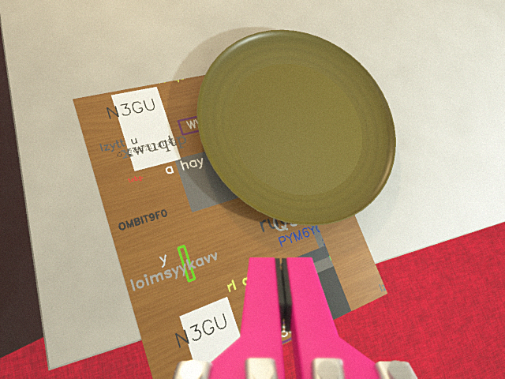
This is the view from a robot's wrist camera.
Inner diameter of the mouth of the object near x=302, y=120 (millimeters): 256
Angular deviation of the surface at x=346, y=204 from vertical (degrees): 68
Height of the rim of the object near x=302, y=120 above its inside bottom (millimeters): 16
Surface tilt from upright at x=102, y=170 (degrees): 90
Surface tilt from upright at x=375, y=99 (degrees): 63
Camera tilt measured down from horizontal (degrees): 70
